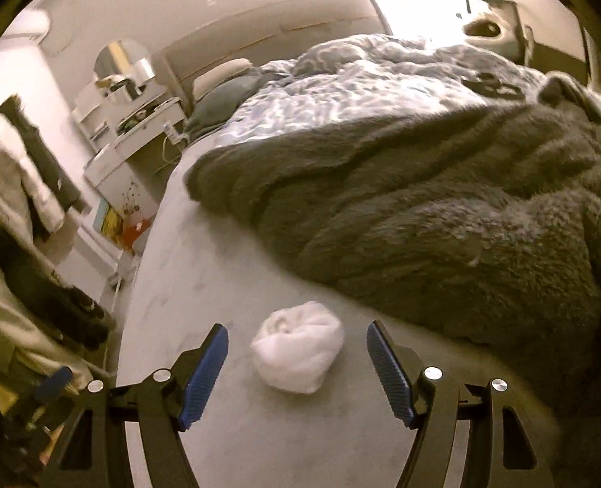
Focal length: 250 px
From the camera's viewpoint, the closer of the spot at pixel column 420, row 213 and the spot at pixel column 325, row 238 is the spot at pixel column 420, row 213.
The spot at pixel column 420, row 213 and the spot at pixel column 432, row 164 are 8cm apart.
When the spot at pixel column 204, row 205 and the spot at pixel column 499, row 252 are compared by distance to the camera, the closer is the spot at pixel column 499, row 252.
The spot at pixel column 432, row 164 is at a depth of 20cm.
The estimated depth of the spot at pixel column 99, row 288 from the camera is 106cm.
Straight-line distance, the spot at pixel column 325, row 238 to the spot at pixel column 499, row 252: 13cm.
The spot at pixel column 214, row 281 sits 28cm from the camera.
